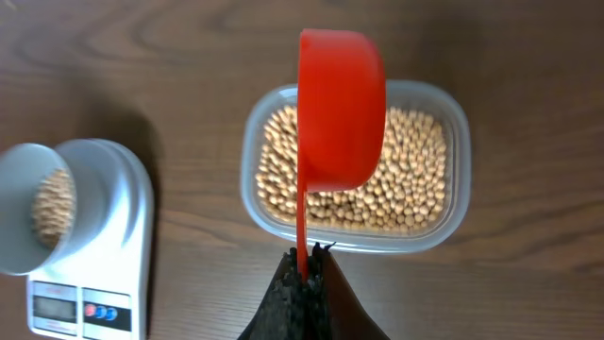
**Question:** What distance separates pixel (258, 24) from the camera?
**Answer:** 33.1 cm

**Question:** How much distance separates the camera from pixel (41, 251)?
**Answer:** 30.7 cm

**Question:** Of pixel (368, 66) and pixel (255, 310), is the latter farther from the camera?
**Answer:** Yep

